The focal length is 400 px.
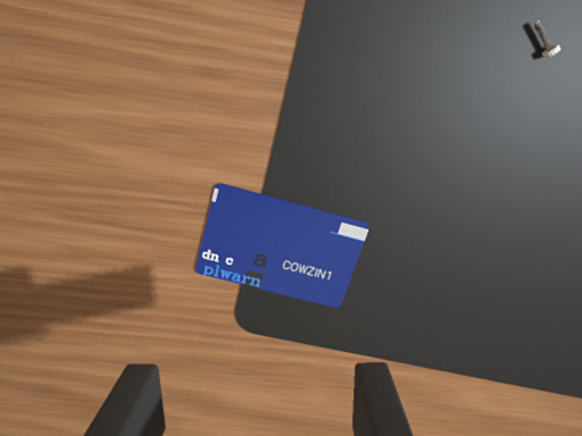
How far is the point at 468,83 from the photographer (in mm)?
198

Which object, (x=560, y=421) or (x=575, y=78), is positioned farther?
(x=560, y=421)

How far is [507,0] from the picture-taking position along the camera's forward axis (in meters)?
0.188

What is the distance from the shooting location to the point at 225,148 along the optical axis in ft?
0.674

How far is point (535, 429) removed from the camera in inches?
10.46

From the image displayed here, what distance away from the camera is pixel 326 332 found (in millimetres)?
238

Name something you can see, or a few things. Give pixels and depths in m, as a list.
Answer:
- card [280,245]: 0.220 m
- bolt [546,41]: 0.189 m

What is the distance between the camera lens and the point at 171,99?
0.648ft

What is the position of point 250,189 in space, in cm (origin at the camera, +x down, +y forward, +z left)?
(-1.5, 21.2, 2.1)

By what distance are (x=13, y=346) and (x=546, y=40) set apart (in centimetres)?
33.1

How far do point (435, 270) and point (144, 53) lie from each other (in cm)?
19.1

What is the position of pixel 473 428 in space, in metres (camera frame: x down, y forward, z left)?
(0.140, 0.264, -0.121)

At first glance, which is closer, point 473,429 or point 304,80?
point 304,80

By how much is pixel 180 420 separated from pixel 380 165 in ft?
0.663

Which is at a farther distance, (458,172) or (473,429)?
(473,429)

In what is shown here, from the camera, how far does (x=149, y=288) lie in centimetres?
22.7

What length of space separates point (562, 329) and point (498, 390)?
5.5cm

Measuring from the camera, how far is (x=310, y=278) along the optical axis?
0.742ft
